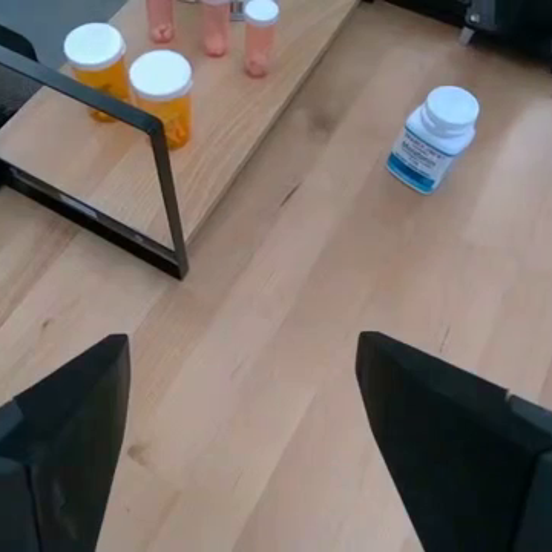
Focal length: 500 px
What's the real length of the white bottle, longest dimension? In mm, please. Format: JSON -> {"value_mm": 86}
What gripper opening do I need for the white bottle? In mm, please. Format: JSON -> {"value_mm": 48}
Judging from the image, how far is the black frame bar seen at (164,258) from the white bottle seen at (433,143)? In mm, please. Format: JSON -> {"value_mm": 233}
